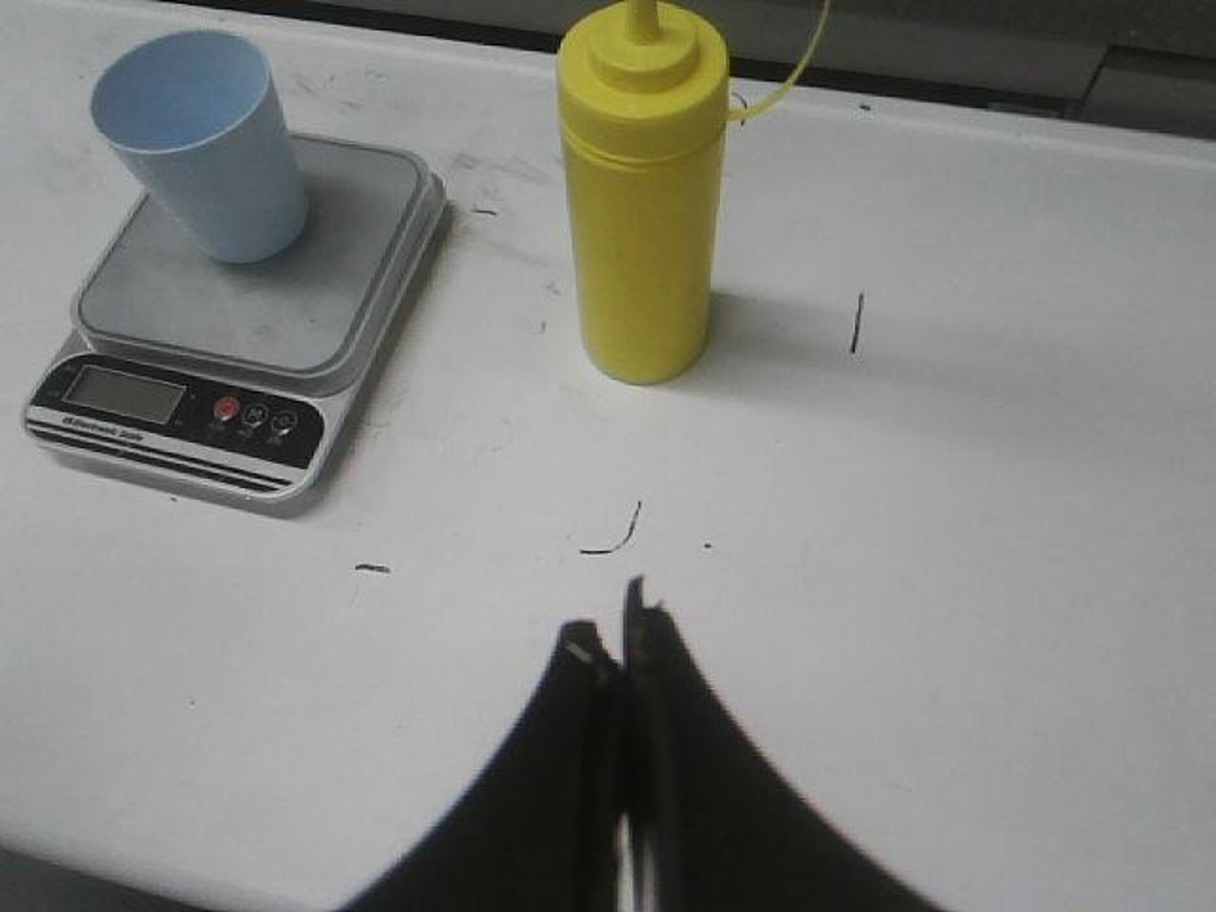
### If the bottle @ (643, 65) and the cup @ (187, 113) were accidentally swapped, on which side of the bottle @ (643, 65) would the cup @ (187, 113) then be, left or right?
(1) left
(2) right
(2) right

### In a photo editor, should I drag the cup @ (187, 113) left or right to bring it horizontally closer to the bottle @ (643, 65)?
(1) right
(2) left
(1) right

